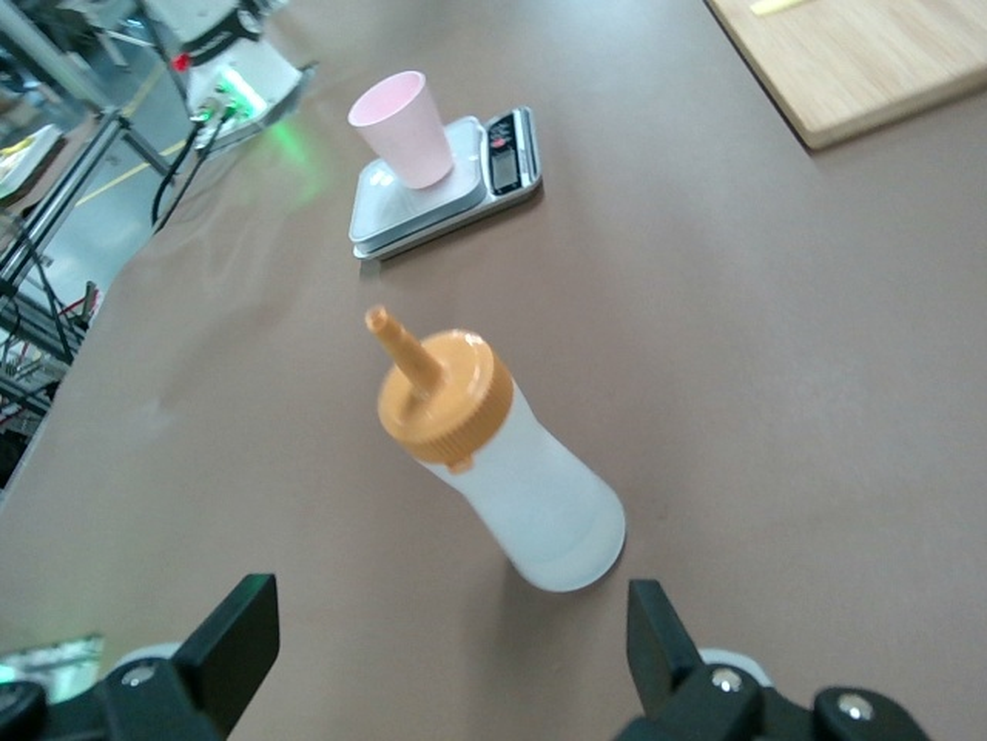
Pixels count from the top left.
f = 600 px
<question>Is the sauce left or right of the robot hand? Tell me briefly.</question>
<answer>right</answer>
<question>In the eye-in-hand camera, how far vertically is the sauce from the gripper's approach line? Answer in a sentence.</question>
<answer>Nudge it 1.5 cm up.</answer>
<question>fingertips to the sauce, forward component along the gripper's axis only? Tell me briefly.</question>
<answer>7.6 cm forward.</answer>
